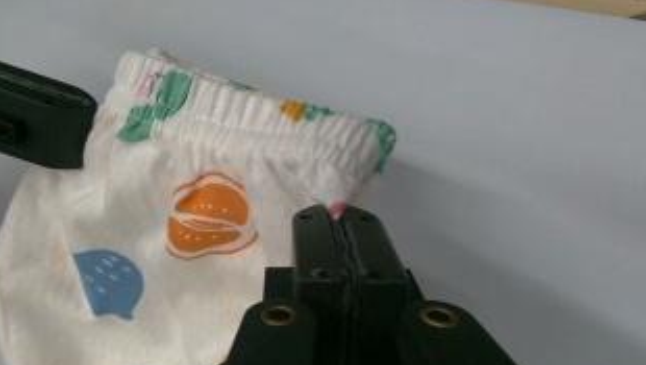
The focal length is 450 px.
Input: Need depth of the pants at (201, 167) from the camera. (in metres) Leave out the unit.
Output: 0.127
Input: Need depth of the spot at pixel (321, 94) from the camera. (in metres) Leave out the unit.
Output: 0.224
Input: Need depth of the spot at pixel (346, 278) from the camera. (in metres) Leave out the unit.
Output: 0.078
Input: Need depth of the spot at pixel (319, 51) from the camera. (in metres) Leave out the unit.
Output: 0.245
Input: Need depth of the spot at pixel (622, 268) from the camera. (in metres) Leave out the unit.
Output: 0.146
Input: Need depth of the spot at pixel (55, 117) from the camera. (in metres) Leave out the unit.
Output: 0.138
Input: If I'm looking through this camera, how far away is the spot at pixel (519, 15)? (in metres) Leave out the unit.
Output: 0.221
